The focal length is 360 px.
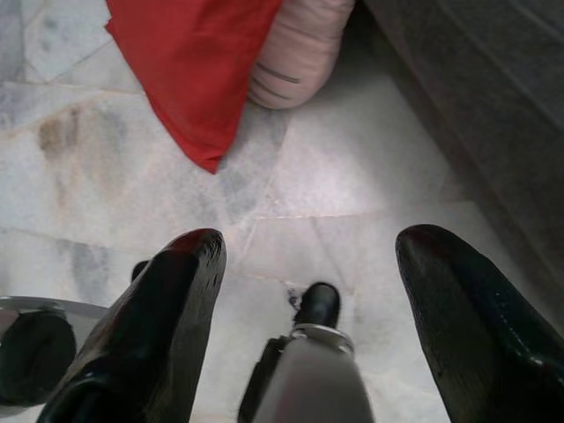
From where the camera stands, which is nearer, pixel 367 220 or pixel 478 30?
pixel 478 30

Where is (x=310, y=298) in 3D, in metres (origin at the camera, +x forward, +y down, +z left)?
(0.598, 0.150, -0.050)

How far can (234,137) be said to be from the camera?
2.067ft

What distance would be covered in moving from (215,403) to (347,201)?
16.85 inches

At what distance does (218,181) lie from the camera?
66.7 cm

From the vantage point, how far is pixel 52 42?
2.532 ft

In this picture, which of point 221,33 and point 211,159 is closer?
point 221,33

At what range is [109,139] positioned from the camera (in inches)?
28.27

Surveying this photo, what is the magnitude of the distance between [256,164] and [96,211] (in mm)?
338

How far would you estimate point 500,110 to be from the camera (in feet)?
0.952

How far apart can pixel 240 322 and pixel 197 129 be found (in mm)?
342

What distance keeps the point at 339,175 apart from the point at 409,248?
1.774 feet

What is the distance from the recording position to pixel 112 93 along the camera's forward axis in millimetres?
728

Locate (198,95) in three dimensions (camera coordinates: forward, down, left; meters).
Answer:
(0.495, -0.158, 0.114)

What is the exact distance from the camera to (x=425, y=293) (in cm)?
8.6

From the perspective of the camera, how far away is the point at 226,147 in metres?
0.626

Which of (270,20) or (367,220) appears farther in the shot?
(367,220)

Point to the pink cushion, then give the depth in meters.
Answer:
(295, 71), 0.512 meters
